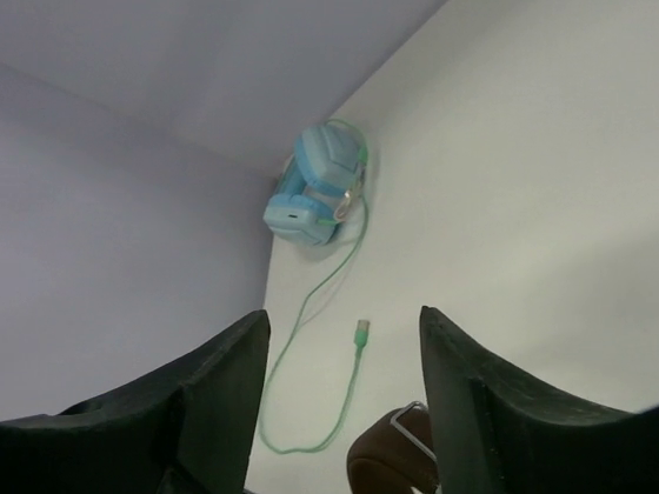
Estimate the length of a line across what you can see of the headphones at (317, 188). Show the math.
Actual size ≈ 18.0 cm
Endpoints: (294, 242), (347, 124)
Size in pixels = √((347 − 294)² + (242 − 124)²) = 129 px
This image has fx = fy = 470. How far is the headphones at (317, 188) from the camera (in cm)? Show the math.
Distance = focal length × actual size ÷ size in pixels = 470 × 18.0 ÷ 129 = 65.6 cm
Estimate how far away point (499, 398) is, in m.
0.08
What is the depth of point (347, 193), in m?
0.60
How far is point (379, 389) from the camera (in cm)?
48.4
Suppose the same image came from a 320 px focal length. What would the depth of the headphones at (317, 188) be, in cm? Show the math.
Distance = focal length × actual size ÷ size in pixels = 320 × 18.0 ÷ 129 = 44.7 cm
